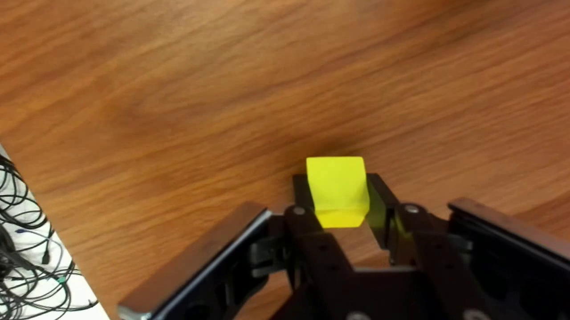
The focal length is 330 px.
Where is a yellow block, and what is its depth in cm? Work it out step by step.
Pixel: (339, 186)
Edge pixels: (334, 156), (343, 228)
Span in the image = √((343 − 334)² + (228 − 156)²) = 73 px
True span ≈ 3.6 cm
Distance = focal length × true span ÷ span in the image = 330 × 3.6 ÷ 73 = 16.3 cm
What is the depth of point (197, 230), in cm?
18.8
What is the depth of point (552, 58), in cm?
16.3
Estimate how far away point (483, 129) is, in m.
0.172
